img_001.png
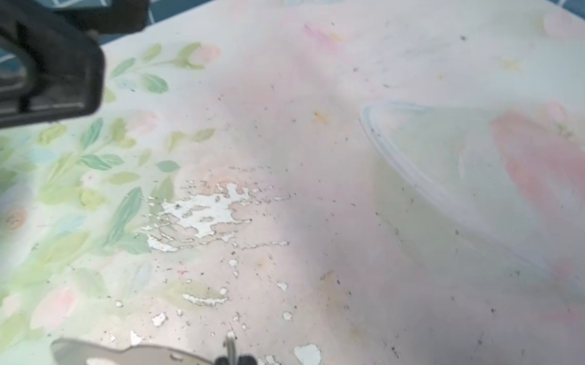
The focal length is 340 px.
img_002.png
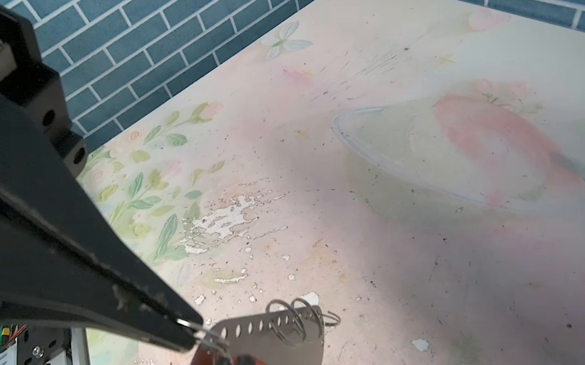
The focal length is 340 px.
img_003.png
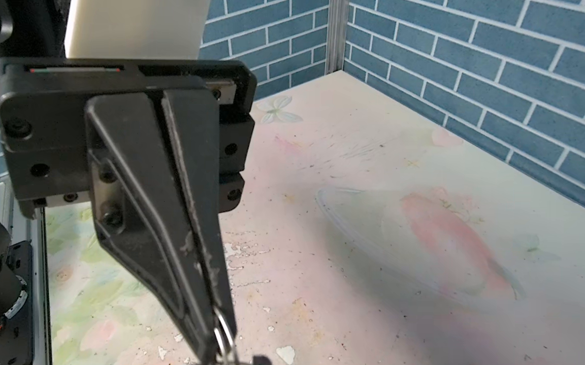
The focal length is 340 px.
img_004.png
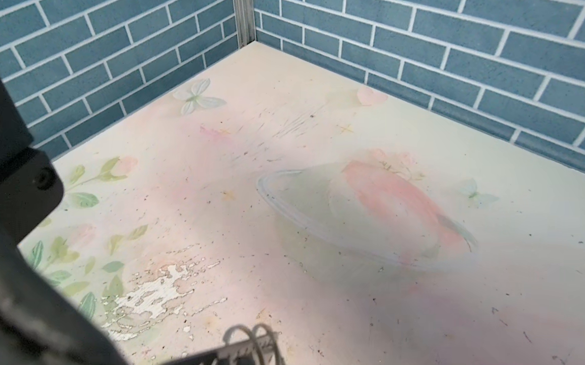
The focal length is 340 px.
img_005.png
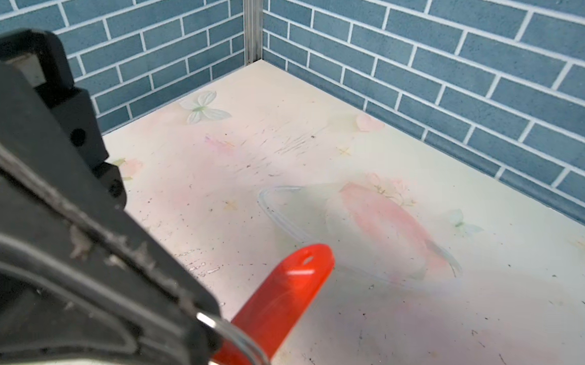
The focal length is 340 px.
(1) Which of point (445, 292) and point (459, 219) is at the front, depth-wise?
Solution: Point (445, 292).
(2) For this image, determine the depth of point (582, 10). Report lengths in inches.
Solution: ~18.0 inches.
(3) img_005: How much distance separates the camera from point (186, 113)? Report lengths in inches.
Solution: ~25.7 inches.
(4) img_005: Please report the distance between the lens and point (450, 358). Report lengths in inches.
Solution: ~15.6 inches.
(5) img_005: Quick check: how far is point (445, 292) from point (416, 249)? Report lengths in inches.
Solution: ~2.3 inches.
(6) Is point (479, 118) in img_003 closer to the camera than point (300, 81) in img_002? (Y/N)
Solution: N.
